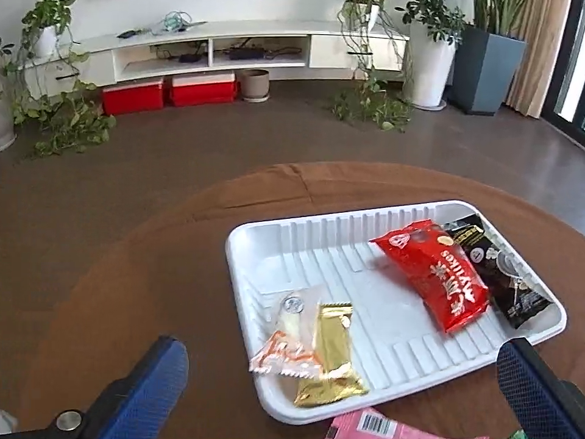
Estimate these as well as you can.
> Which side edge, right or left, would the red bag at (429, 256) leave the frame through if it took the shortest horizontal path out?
right
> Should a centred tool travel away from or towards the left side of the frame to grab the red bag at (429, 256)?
away from
